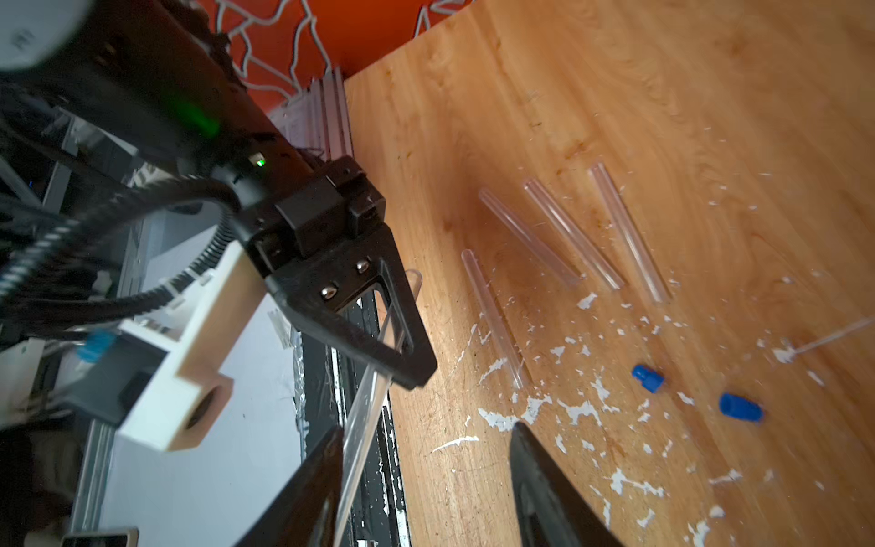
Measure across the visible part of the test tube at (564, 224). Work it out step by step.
Physical span: about 15.0 cm
Endpoints: (527, 180), (618, 288)
Span in pixels = sqrt((618 - 527)^2 + (288 - 180)^2) = 141 px
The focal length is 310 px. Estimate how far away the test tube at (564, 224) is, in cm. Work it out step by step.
Distance from the camera = focal length * physical span / span in pixels = 310 * 15.0 / 141 = 33.0 cm
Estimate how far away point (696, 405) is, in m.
0.251
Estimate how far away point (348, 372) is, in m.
0.380
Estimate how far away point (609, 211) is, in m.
0.323
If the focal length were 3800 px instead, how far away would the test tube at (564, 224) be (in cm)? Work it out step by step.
Distance from the camera = focal length * physical span / span in pixels = 3800 * 15.0 / 141 = 404.3 cm
